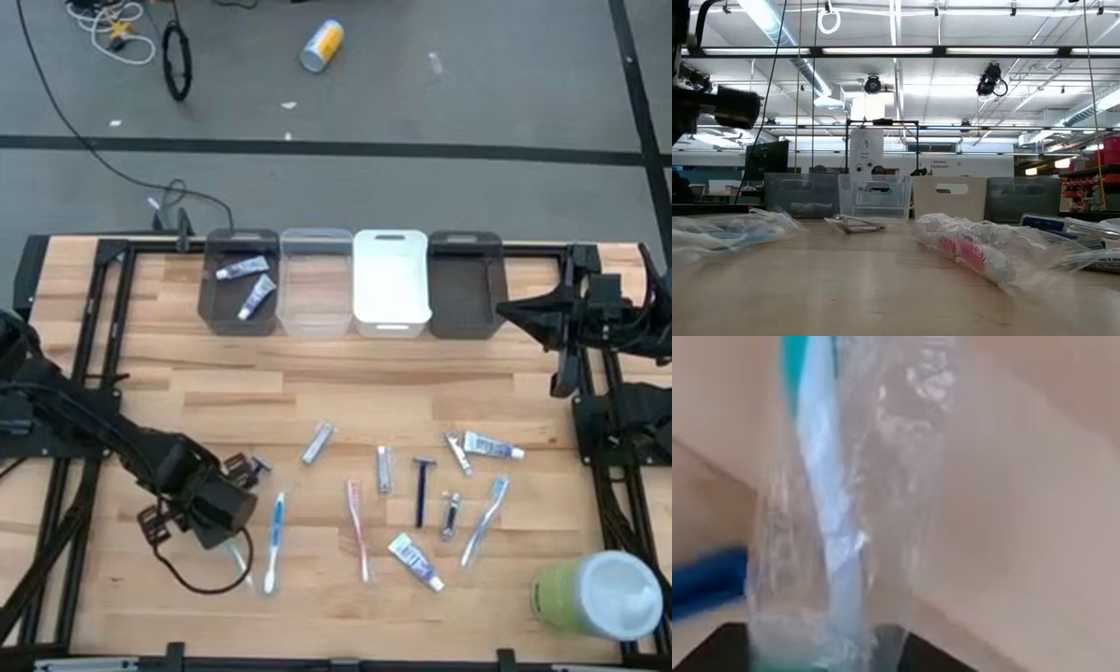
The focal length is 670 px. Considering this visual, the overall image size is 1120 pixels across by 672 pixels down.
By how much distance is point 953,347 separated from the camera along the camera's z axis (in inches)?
5.18

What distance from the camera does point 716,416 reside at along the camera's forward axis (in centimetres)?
12.5

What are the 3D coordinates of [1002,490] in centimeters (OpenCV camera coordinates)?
(2.0, -0.2, 13.9)

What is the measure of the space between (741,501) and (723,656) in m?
0.047

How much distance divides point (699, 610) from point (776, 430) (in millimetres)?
38

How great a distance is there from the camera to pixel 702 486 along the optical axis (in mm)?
126

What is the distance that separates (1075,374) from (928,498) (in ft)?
0.118

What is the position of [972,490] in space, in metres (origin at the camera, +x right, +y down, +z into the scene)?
(0.014, -0.002, 0.138)

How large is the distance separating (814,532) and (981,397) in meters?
0.048

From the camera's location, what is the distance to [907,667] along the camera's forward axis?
8.9 cm

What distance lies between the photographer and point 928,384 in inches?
5.15

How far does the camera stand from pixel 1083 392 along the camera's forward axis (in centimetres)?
13.9

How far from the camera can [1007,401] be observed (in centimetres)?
13.6

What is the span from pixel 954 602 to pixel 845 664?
0.044m

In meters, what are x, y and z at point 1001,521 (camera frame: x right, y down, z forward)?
(0.020, 0.004, 0.141)

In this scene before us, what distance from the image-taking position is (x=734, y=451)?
12.7cm

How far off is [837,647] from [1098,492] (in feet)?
0.222

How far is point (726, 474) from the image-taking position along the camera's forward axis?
0.417 feet
